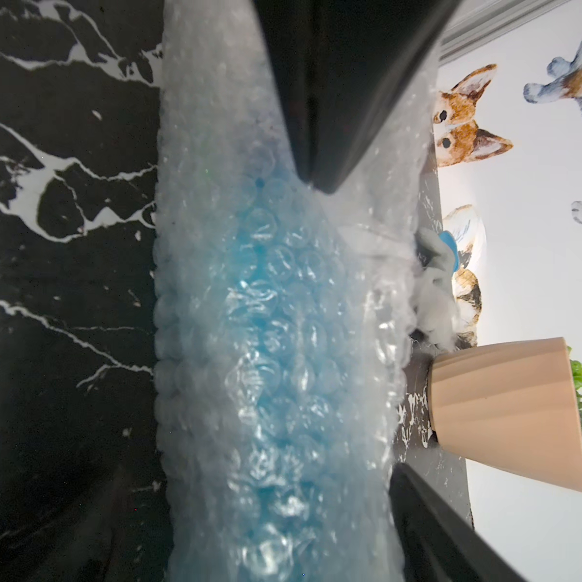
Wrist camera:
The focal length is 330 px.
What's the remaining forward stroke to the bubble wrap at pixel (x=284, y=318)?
15 mm
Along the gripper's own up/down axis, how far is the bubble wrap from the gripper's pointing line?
Up: 43 mm
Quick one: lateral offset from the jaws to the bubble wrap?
Right: 6 mm
